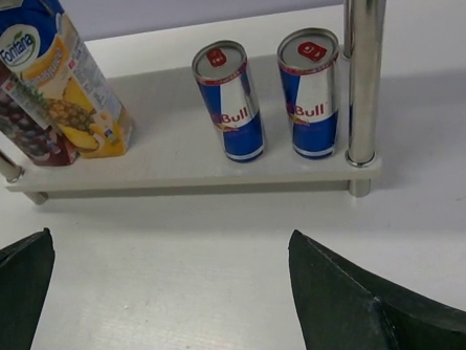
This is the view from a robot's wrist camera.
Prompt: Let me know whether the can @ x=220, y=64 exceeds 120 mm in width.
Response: No.

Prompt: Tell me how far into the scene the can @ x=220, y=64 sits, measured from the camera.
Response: About 0.379 m from the camera.

